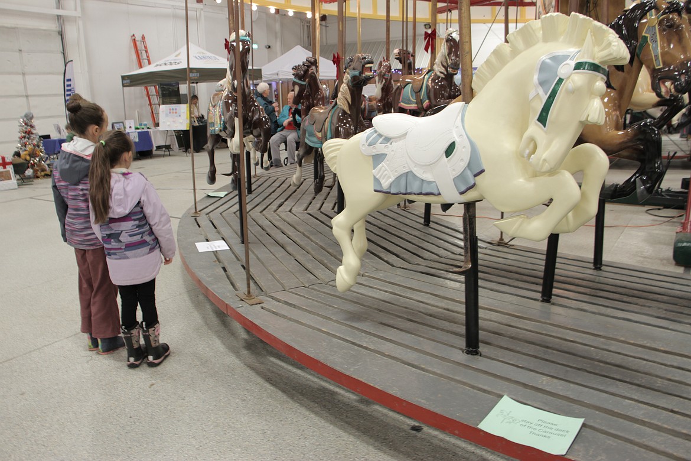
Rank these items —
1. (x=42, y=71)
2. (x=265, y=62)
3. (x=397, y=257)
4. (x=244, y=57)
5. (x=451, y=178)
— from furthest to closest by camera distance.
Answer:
(x=265, y=62) > (x=42, y=71) > (x=244, y=57) > (x=397, y=257) > (x=451, y=178)

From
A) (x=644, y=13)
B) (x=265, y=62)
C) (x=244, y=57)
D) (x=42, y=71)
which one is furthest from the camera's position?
(x=265, y=62)

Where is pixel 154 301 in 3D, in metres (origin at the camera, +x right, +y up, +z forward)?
(-1.07, -0.40, 2.83)

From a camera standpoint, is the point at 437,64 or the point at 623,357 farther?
the point at 437,64

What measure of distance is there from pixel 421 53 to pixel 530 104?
17.5 metres

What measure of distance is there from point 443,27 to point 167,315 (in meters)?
16.1

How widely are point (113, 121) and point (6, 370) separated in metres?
11.5

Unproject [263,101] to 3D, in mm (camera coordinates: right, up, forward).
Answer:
(-1450, 2260, 8891)

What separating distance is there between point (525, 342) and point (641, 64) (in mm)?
2065

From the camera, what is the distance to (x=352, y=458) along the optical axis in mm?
2129

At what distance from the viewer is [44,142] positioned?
10.0 meters

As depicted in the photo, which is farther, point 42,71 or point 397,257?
point 42,71

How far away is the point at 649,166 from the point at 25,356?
12.9 ft

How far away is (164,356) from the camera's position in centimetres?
299

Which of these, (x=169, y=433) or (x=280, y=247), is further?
(x=280, y=247)

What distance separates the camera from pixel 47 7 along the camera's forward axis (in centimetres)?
1102

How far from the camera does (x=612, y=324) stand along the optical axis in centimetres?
262

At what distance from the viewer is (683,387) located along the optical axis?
2.02m

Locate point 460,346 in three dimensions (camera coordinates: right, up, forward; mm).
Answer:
(545, -550, 2396)

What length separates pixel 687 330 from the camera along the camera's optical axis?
99.3 inches

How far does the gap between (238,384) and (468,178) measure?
1.62m

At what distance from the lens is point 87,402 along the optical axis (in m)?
2.58

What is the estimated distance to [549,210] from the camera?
2062 mm
